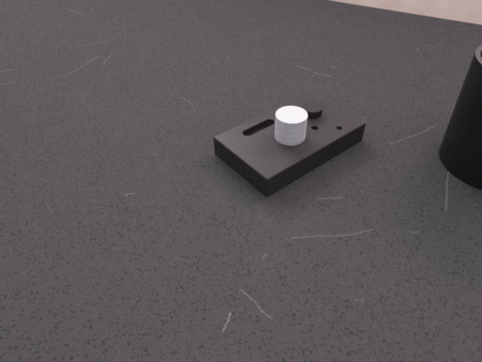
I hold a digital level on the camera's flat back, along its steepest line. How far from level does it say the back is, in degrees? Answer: 47 degrees.
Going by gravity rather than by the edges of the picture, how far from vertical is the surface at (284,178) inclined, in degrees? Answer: 0 degrees.
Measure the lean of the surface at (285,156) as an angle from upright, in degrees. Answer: 90 degrees.
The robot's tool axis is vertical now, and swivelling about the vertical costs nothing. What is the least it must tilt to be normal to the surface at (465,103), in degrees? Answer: 88 degrees.
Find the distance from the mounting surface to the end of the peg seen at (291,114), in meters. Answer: 0.02 metres.
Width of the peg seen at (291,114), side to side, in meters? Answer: 0.02 metres.
